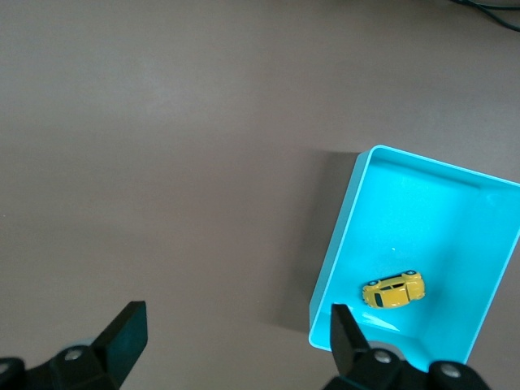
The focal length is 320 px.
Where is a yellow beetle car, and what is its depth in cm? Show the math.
Location: (392, 292)
Opposite edges: (364, 300), (423, 283)
Size in the image = √((423 − 364)² + (300 − 283)²) = 61 px
Physical size ≈ 10.4 cm
Distance = focal length × physical size ÷ size in the image = 320 × 10.4 ÷ 61 = 54.6 cm
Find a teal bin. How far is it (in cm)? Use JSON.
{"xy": [439, 219], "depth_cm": 54.3}
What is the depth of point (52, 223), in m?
0.583
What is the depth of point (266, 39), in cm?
52.0
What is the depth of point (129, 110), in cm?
54.8
